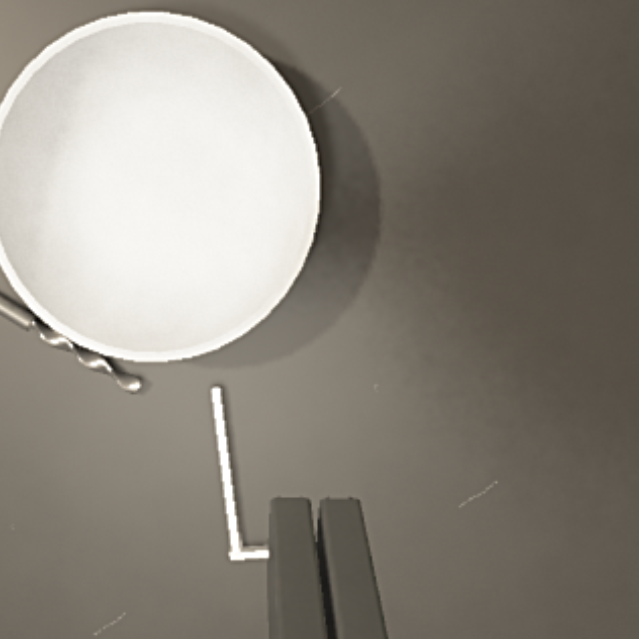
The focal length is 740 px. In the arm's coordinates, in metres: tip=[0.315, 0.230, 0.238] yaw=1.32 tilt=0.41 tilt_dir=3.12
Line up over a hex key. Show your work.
Hex key: at (229, 482)
Where the gripper would land: (308, 334)
Gap right in the picture ≈ -0.029 m
Gap up in the picture ≈ -0.056 m
Picture right, in the arm's axes = (cos(yaw), sin(yaw)) = (cos(1.32), sin(1.32)) = (0.248, 0.969)
Picture up, in the arm's axes = (-sin(yaw), cos(yaw)) = (-0.969, 0.248)
Move = gap right × picture right + gap up × picture up = -0.029 × (0.248, 0.969) + (-0.056) × (-0.969, 0.248) = (0.047, -0.042) m
Goal = tip + move = (0.315, 0.230) + (0.047, -0.042) = (0.362, 0.188) m
Distance to move = √(0.047² + (-0.042)²) = 0.063 m
Lined up already (within 0.02 m)? 0.063 ≥ 0.02, so no
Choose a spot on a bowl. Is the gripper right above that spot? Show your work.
Bowl: at (150, 187)
Where the gripper would land: (308, 334)
Gap right in the picture ≈ -0.057 m
Gap up in the picture ≈ 0.053 m
Picture right, in the arm's axes = (cos(yaw), sin(yaw)) = (cos(1.32), sin(1.32)) = (0.248, 0.969)
Picture up, in the arm's axes = (-sin(yaw), cos(yaw)) = (-0.969, 0.248)
Move = gap right × picture right + gap up × picture up = -0.057 × (0.248, 0.969) + 0.053 × (-0.969, 0.248) = (-0.065, -0.042) m
Goal = tip + move = (0.315, 0.230) + (-0.065, -0.042) = (0.250, 0.188) m
Distance to move = √((-0.065)² + (-0.042)²) = 0.077 m
Lined up (within 0.02 m)? 0.077 ≥ 0.02, so no
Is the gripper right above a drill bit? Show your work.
Drill bit: at (31, 324)
Where the gripper would land: (308, 334)
Gap right in the picture ≈ -0.102 m
Gap up in the picture ≈ 0.003 m
Picture right, in the arm's axes = (cos(yaw), sin(yaw)) = (cos(1.32), sin(1.32)) = (0.248, 0.969)
Picture up, in the arm's axes = (-sin(yaw), cos(yaw)) = (-0.969, 0.248)
Move = gap right × picture right + gap up × picture up = -0.102 × (0.248, 0.969) + 0.003 × (-0.969, 0.248) = (-0.028, -0.098) m
Goal = tip + move = (0.315, 0.230) + (-0.028, -0.098) = (0.287, 0.132) m
Distance to move = √((-0.028)² + (-0.098)²) = 0.102 m
Lined up (within 0.02 m)? 0.102 ≥ 0.02, so no
